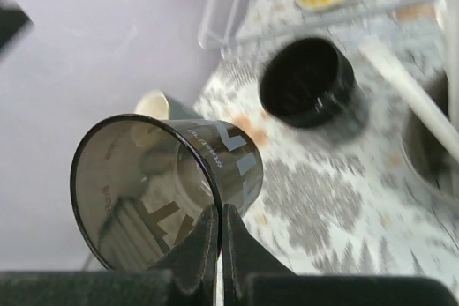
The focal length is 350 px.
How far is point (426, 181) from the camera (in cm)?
22.3
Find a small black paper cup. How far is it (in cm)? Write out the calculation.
Pixel: (309, 88)
Edge pixels: (267, 67), (365, 103)
Size in pixels = sqrt((365 - 267)^2 + (103 - 67)^2) = 104 px
True size: about 11.6 cm
Distance from the camera = focal length * true size / size in pixels = 350 * 11.6 / 104 = 39.0 cm
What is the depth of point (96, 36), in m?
0.497
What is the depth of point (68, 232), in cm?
64.8
